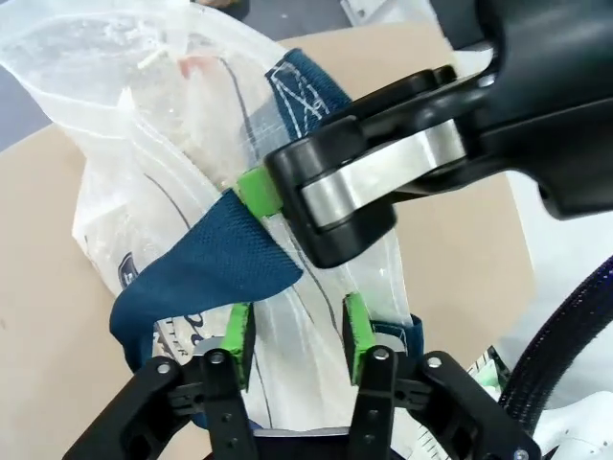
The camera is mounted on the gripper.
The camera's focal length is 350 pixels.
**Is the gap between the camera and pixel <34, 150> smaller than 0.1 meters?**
No.

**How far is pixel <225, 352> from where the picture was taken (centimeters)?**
Approx. 11.2 centimeters.

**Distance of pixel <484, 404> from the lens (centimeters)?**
Approx. 8.2 centimeters.

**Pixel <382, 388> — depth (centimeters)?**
Approx. 9.3 centimeters.

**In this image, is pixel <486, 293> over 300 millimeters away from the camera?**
Yes.

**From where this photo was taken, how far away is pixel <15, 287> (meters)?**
Approx. 0.311 meters.

